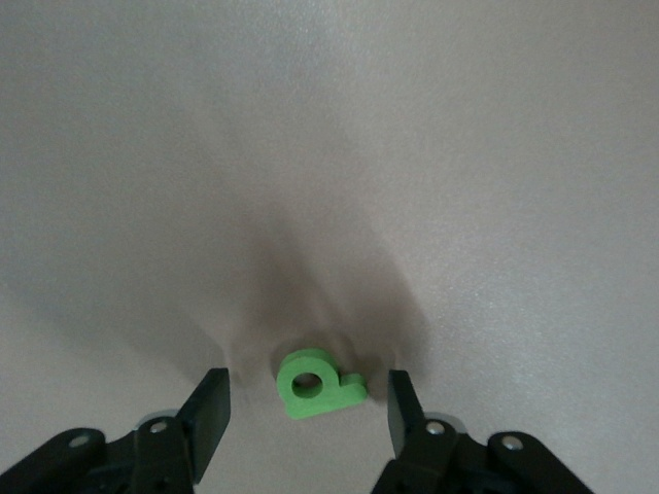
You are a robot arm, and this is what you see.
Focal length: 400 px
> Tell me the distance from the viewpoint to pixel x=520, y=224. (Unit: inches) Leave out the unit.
5.7
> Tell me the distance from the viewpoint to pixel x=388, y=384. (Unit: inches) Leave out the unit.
6.0
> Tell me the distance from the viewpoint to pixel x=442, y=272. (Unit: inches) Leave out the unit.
5.8
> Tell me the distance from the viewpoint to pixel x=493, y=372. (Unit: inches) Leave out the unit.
6.1
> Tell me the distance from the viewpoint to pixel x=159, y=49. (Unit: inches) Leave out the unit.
5.4
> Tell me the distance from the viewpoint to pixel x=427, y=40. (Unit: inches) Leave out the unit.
5.3
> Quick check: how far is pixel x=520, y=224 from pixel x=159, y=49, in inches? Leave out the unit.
5.6
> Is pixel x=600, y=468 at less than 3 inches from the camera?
No
